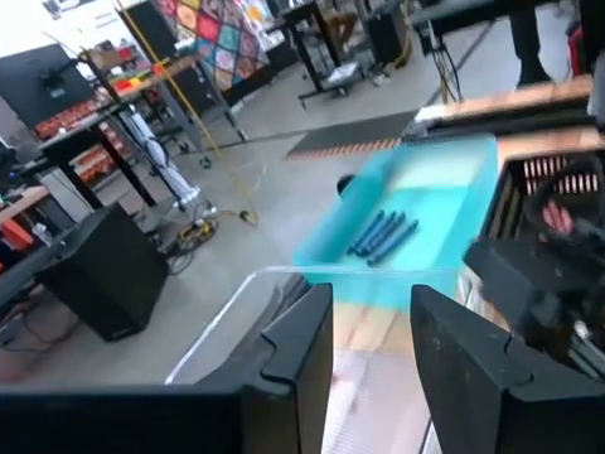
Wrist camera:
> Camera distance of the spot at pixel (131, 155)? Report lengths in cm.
Roughly 379.3 centimeters.
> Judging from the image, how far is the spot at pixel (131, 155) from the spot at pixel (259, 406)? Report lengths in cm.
Roughly 410.5 centimeters.
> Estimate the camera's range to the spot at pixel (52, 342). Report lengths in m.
Roughly 2.711 meters.
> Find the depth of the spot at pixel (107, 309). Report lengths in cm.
Roughly 223.4 centimeters.
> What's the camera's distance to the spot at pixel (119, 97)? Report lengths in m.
Roughly 3.124 meters.
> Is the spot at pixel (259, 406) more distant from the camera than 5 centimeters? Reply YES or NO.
NO.
